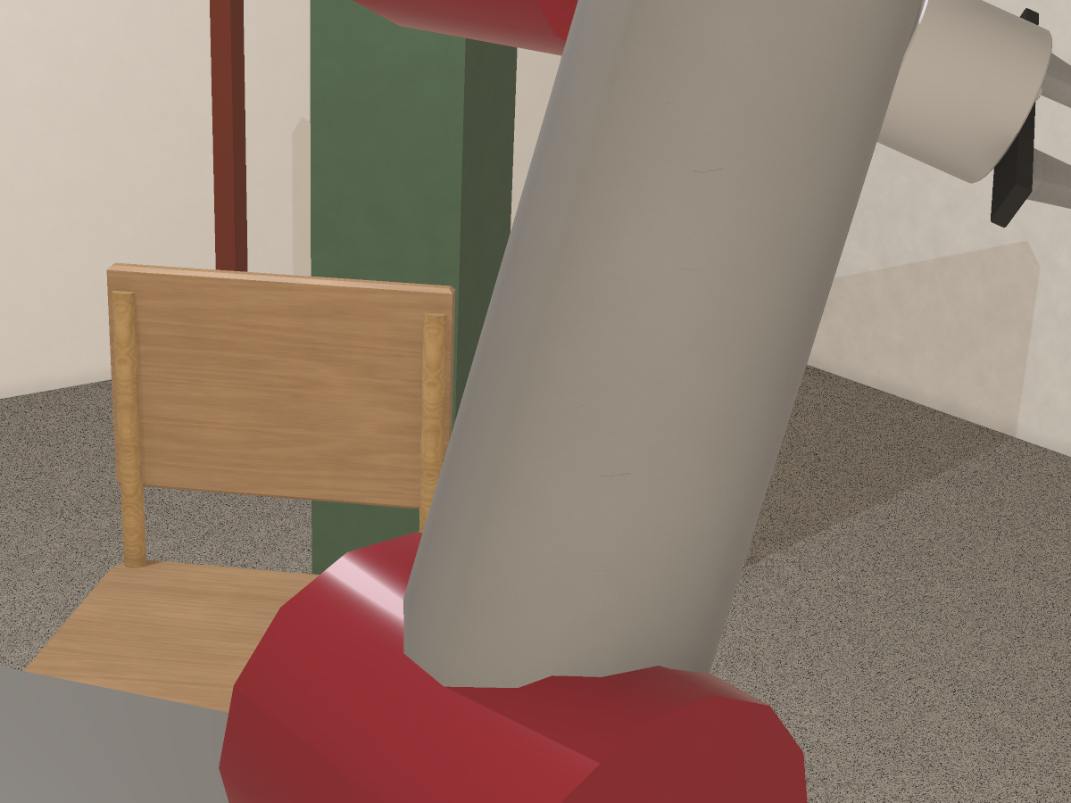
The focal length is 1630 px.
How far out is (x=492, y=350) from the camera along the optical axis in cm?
40.5

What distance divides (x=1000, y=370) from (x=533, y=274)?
3843mm

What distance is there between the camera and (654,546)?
0.389m

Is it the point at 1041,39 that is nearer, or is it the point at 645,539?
the point at 645,539

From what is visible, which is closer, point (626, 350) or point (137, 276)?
point (626, 350)

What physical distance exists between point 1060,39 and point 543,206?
12.043ft

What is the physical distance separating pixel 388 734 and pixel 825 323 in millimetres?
4185

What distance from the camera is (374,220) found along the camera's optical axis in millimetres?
2828

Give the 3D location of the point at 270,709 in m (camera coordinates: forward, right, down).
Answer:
(0.427, -0.069, 0.081)

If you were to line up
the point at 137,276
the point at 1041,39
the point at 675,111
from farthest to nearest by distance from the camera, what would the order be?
the point at 137,276, the point at 1041,39, the point at 675,111

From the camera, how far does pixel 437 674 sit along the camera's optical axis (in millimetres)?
402

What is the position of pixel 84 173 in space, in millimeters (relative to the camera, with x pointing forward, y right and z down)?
(3994, -1104, -558)

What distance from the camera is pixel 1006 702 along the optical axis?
2.779 m

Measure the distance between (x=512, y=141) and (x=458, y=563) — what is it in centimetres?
265.4

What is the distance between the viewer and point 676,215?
14.89 inches

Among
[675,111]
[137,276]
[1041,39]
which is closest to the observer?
[675,111]

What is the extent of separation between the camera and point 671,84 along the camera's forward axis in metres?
0.378

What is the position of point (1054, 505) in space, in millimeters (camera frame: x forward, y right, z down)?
(3642, 1158, 232)

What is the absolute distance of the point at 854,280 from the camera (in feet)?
14.373

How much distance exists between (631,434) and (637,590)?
0.123ft

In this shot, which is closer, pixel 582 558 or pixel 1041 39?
pixel 582 558

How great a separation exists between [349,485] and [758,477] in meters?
1.638

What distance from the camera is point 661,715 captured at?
375 mm
